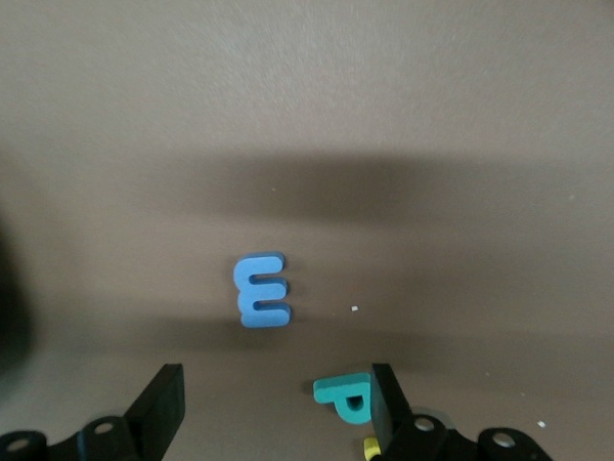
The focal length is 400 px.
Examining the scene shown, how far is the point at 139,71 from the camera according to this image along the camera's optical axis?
173mm

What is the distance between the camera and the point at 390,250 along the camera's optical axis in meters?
0.192

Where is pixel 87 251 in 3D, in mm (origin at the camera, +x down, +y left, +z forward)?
(10, 110, 196)

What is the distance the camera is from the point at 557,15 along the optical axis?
0.163m

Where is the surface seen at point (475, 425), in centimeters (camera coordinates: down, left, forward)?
(10.7, -9.2, 21.7)

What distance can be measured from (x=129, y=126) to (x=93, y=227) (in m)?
0.054

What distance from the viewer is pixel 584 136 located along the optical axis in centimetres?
17.5

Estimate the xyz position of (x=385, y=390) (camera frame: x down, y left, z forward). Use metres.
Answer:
(0.053, -0.026, 0.132)

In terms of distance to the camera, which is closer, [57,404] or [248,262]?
[248,262]

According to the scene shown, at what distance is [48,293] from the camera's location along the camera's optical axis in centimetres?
20.2

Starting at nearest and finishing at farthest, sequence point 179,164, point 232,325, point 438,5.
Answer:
point 438,5 → point 179,164 → point 232,325

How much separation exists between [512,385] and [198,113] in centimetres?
21.0

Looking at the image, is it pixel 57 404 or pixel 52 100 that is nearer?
pixel 52 100

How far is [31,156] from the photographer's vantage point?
0.605ft

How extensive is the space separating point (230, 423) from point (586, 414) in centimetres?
19.3

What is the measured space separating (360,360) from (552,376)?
3.95 inches

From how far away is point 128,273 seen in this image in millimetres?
199

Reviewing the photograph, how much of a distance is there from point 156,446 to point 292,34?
0.537 feet

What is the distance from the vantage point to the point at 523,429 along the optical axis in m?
0.216

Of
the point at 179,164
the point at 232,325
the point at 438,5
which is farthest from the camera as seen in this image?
the point at 232,325

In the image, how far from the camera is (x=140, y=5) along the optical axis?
16.6 centimetres

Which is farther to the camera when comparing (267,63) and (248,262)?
(248,262)

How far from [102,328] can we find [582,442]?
0.266m
